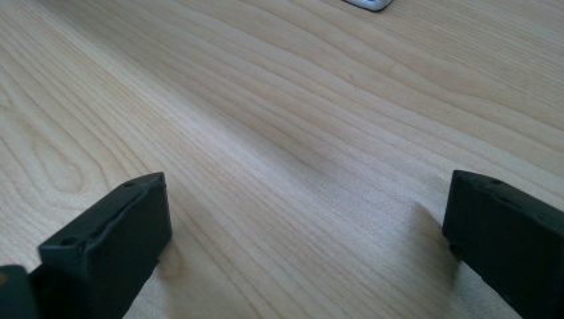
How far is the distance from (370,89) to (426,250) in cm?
6.8

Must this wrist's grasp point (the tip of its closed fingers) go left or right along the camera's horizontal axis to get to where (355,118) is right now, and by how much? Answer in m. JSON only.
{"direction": "right", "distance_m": 0.021}

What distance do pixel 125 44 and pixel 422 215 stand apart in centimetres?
14.9

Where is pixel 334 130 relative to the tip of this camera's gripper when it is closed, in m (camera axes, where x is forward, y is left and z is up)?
(0.002, -0.012, 0.018)

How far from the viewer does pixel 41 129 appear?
11.5cm

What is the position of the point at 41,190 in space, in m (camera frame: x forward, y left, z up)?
(0.103, 0.086, -0.011)

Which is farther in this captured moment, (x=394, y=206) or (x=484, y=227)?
(x=394, y=206)

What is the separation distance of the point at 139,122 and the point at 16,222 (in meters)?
0.052

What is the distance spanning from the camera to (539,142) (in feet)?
0.370

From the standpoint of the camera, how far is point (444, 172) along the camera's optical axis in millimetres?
107

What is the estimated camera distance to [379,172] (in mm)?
107

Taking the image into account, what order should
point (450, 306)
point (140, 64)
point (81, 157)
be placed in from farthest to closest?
point (140, 64) > point (81, 157) > point (450, 306)

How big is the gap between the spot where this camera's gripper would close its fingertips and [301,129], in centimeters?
1.9

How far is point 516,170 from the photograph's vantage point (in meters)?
0.107

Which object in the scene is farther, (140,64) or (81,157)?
(140,64)

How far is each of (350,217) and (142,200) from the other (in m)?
0.065

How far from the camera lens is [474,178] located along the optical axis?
7.3 centimetres

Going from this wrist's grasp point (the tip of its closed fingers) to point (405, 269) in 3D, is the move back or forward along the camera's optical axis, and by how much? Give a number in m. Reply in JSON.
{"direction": "back", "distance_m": 0.021}

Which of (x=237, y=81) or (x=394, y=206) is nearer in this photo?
(x=394, y=206)

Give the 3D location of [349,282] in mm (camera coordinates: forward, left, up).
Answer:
(89, -21, -38)

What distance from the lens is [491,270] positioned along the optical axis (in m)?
0.067

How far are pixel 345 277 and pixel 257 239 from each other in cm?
3.0

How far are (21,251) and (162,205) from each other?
0.058 meters

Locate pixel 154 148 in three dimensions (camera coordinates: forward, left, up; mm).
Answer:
(111, 49, 4)

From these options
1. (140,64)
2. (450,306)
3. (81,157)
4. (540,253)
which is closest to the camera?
(540,253)

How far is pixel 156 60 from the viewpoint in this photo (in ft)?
0.434

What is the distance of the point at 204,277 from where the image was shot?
3.53 inches
